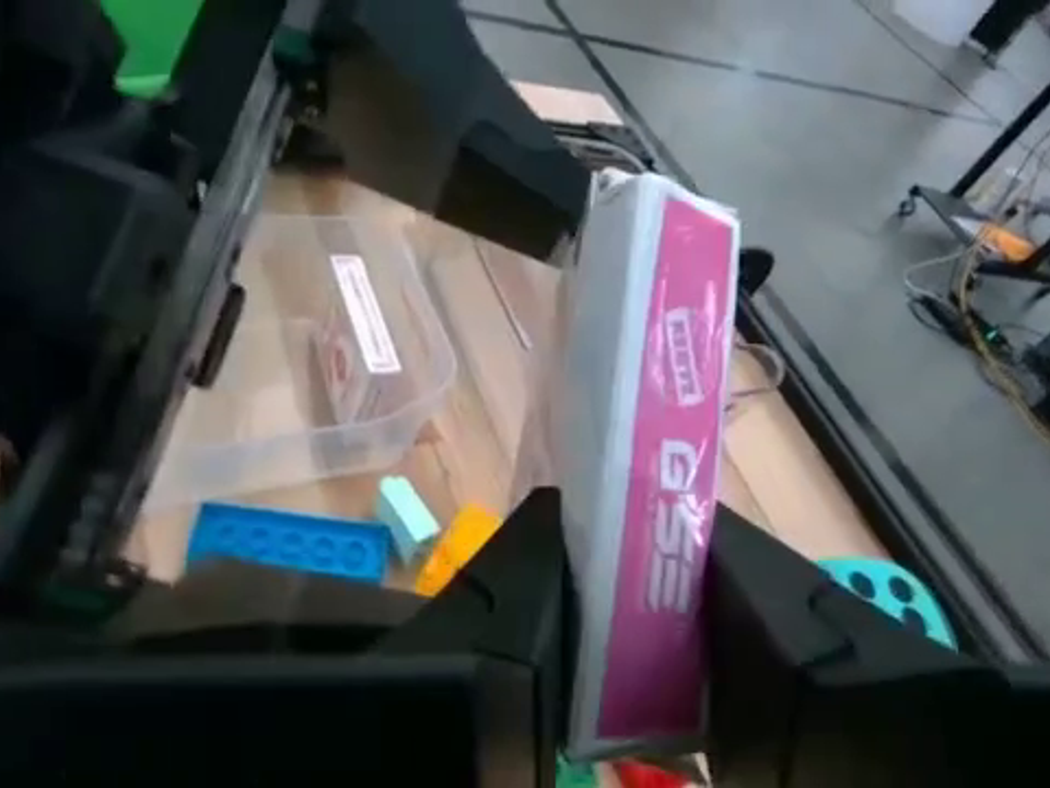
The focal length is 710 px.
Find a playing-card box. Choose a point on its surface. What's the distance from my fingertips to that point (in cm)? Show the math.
Where the fingertips would meet: at (624, 517), depth ≈ 10.9 cm
Playing-card box: at (655, 473), depth ≈ 8.4 cm
Ahead = object depth - fingertip depth = 8.4 - 10.9 = -2.5 cm
Right of the fingertips ≈ 0.1 cm
Down from the fingertips ≈ -0.9 cm
Straight-line distance = √(ahead² + right² + down²) = √((-2.5)² + 0.1² + (-0.9)²) = 2.7 cm
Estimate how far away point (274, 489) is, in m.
0.40
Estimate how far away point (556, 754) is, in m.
0.08
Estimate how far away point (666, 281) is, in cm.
8.7
